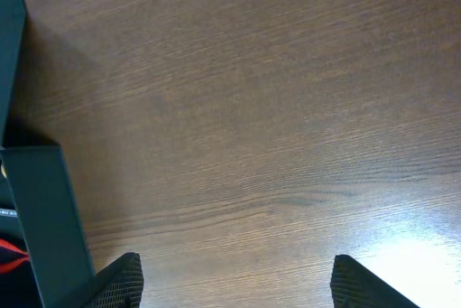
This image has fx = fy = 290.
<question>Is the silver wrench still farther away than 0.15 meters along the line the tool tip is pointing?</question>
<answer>yes</answer>
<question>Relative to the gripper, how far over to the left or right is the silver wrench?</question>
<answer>Just about 0.310 meters to the left.</answer>
